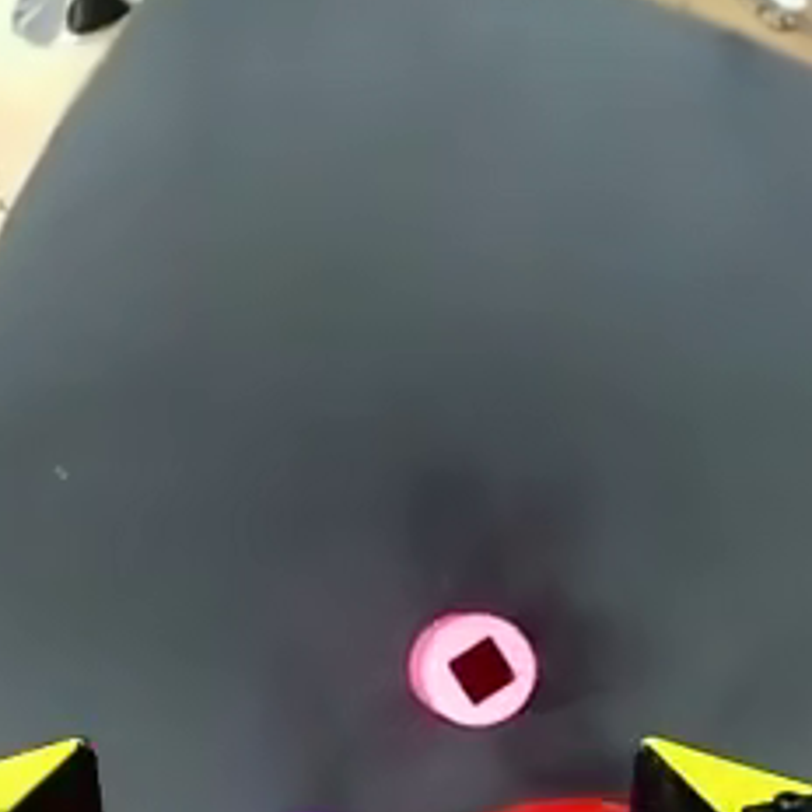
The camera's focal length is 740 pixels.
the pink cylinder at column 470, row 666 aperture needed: 4.0 centimetres
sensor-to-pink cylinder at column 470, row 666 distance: 22.7 centimetres
